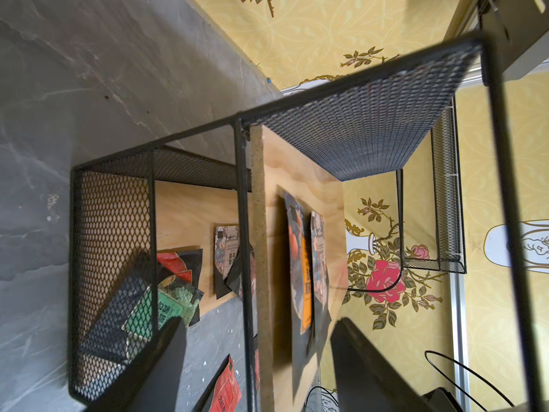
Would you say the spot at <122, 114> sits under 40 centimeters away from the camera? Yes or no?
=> yes
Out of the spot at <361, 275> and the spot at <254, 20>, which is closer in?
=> The spot at <254, 20> is closer to the camera.
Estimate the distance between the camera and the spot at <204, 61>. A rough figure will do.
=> The spot at <204, 61> sits about 33 centimeters away.
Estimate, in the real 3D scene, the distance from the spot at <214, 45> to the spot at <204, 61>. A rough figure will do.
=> It comes to 4 centimeters.
